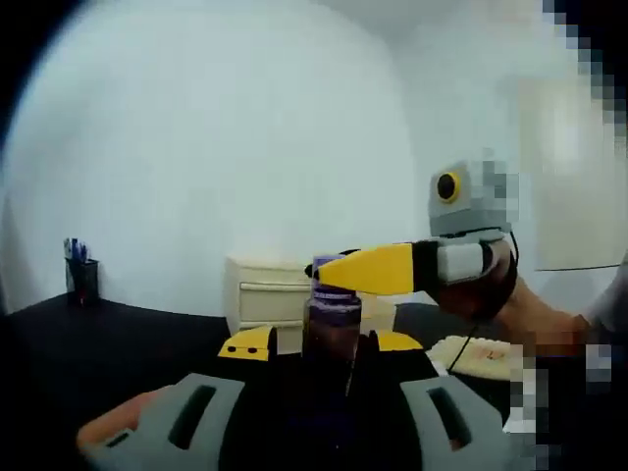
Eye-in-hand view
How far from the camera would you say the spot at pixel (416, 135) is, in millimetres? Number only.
833

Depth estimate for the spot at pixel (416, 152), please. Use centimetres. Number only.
83.7

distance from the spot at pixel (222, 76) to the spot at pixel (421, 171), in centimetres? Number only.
86.0

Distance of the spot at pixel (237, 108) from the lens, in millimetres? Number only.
470

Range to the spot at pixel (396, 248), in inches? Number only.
4.1

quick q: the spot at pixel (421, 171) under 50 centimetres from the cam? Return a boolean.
False

